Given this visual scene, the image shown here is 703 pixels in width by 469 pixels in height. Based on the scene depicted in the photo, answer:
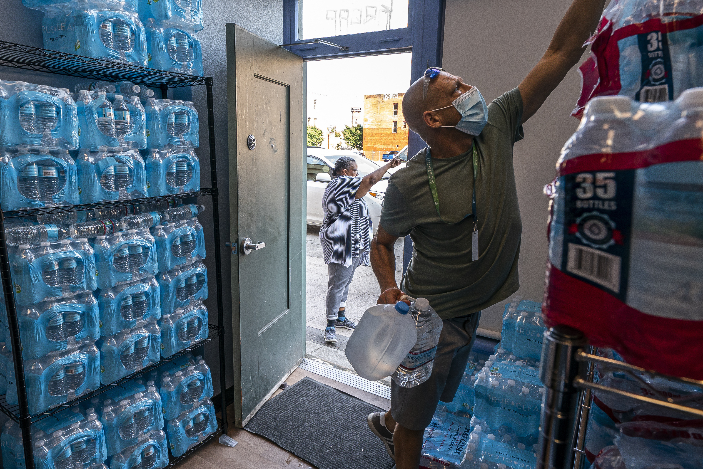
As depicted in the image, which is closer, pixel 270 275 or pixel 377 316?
pixel 377 316

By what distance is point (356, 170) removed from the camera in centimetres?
385

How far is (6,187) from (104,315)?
650 mm

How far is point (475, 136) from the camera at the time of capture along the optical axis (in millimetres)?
1629

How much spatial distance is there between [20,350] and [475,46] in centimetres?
245

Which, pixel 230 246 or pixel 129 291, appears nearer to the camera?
pixel 129 291

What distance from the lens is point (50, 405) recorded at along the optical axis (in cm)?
165

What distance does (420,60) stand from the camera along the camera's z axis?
2.43 m

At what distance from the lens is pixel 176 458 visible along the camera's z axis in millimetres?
2213

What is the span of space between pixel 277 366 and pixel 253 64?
1.92 meters

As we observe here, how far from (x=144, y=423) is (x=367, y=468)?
113 cm

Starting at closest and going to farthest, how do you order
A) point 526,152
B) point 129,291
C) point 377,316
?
point 377,316
point 129,291
point 526,152

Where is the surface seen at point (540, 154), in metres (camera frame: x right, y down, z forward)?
(0.99, -0.42, 2.22)

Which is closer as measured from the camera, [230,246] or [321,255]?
[230,246]

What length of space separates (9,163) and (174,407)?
1366 millimetres

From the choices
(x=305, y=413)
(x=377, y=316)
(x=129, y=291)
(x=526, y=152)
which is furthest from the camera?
(x=305, y=413)

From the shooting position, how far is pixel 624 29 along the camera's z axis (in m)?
0.72

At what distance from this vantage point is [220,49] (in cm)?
252

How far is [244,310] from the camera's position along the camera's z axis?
2.44 metres

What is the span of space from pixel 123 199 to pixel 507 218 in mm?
1590

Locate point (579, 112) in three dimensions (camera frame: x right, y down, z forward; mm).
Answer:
(535, -286, 996)

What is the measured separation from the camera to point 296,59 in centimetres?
281

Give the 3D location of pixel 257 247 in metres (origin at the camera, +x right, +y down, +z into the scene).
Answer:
(-0.54, 0.08, 2.46)
